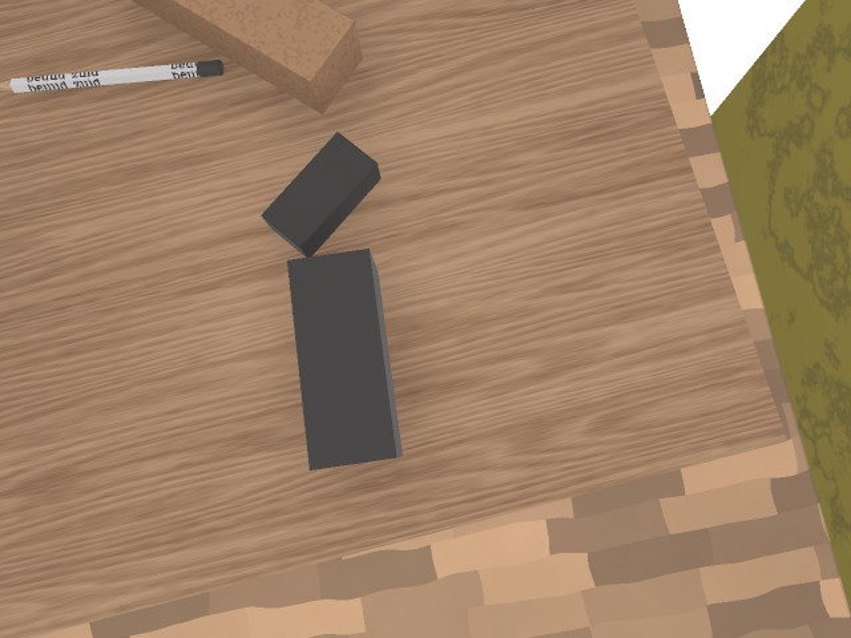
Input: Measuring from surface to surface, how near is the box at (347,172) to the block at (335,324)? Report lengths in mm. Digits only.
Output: 13
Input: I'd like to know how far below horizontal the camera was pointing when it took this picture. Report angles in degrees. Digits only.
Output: 79
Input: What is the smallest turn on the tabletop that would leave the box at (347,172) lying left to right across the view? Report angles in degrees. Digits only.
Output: 50
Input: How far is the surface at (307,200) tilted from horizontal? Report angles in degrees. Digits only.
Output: 0
